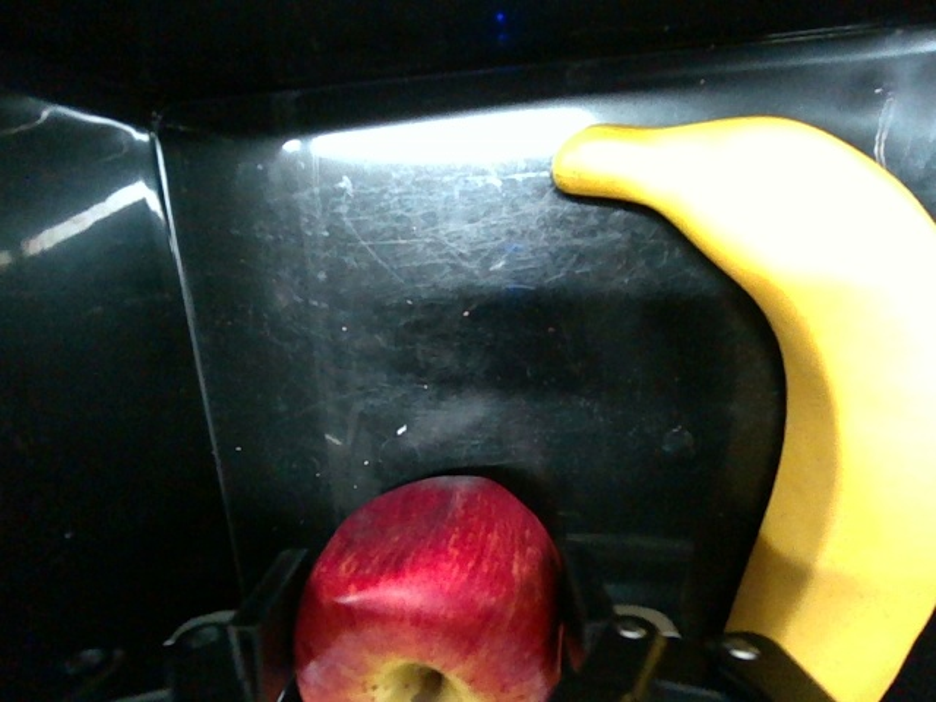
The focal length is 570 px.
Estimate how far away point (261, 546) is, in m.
0.195
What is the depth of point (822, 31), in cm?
14.0
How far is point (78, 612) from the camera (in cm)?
13.7
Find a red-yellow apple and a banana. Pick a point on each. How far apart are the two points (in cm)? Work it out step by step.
Red-yellow apple: at (432, 587), depth ≈ 12.2 cm
Banana: at (834, 367), depth ≈ 13.3 cm
Offset across the image ≈ 10.5 cm
Depth offset = 13.3 - 12.2 = 1.1 cm
Total distance = √(offset across the image² + depth offset²) = √(10.5² + 1.1²) = 10.6 cm
